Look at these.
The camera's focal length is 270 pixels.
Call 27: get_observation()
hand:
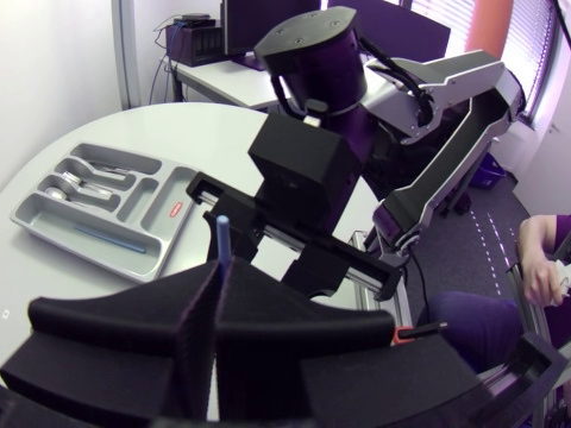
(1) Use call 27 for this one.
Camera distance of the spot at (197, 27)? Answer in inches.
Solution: The camera is 39 inches from the spot at (197, 27).
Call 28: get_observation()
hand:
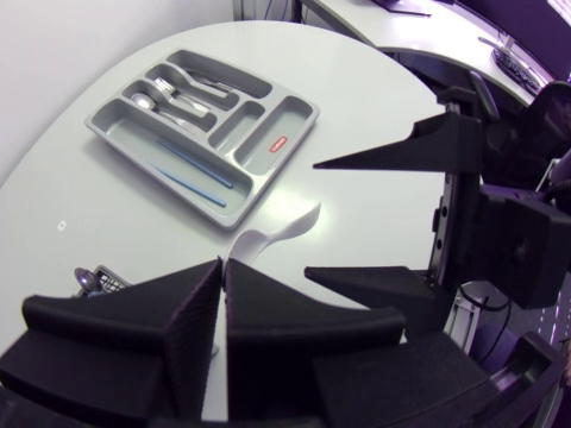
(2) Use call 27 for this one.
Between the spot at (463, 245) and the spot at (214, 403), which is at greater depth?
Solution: The farther one is the spot at (463, 245).
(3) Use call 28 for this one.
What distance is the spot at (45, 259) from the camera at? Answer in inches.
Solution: Somewhere near 13 inches.
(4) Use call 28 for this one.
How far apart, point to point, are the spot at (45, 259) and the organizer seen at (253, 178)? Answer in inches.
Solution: ~15 inches
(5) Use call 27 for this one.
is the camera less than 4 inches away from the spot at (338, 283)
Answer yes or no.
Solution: No.
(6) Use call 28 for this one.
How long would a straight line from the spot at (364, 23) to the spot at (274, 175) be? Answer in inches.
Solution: Roughly 30 inches in a straight line.
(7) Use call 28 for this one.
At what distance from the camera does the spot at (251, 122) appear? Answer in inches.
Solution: Around 18 inches.
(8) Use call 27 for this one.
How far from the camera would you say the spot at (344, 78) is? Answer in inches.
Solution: The depth is 6 inches.
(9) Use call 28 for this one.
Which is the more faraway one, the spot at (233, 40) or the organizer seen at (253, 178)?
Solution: My answer is the spot at (233, 40).
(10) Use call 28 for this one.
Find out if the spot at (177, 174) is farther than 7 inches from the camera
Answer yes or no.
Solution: Yes.
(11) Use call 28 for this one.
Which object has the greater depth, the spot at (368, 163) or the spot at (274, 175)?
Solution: The more distant is the spot at (274, 175).
